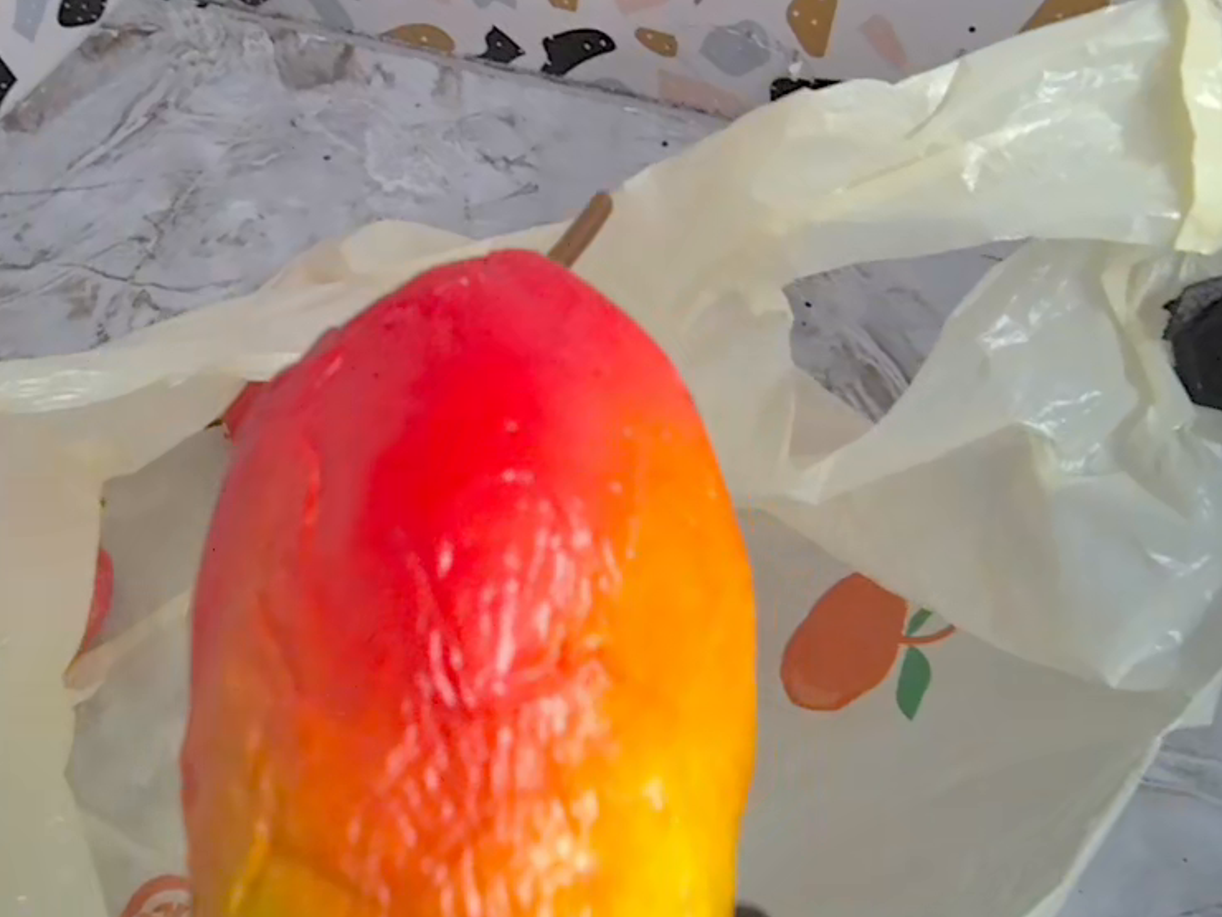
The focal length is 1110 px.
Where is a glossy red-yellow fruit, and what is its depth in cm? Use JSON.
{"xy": [468, 681], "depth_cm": 7.5}
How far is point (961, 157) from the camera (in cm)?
20.0
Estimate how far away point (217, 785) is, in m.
0.08
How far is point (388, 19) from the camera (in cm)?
73.0
